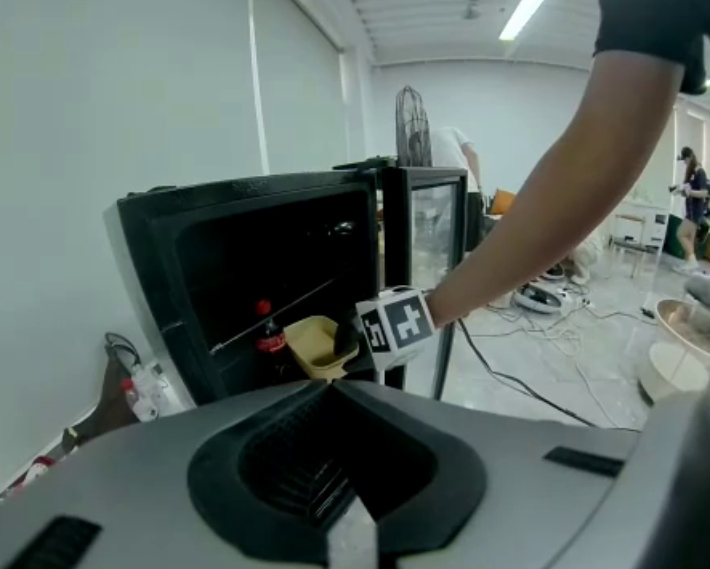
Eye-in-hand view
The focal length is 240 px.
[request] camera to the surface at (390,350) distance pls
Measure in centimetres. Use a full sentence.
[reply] Along the camera's viewing axis, the surface at (390,350) is 27.0 centimetres out.
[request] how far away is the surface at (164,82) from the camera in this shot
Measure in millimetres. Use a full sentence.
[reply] The camera is separated from the surface at (164,82) by 593 millimetres.
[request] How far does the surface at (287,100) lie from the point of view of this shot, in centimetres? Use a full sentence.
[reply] In camera coordinates, the surface at (287,100) has a depth of 142.6 centimetres.
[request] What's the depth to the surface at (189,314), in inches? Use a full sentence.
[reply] The distance between the lens and the surface at (189,314) is 7.3 inches.
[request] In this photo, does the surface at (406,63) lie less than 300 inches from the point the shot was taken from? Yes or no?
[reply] yes
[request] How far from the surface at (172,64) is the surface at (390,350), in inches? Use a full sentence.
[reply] Measured in 3D, the distance from the surface at (390,350) to the surface at (172,64) is 51.3 inches.
